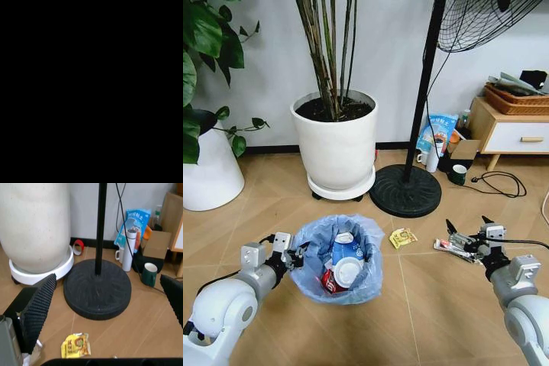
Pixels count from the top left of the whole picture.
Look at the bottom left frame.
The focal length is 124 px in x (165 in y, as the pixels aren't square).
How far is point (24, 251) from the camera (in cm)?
60.5
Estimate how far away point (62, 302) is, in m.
0.709
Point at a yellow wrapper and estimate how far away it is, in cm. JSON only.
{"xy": [76, 345], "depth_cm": 54.2}
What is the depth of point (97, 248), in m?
0.690
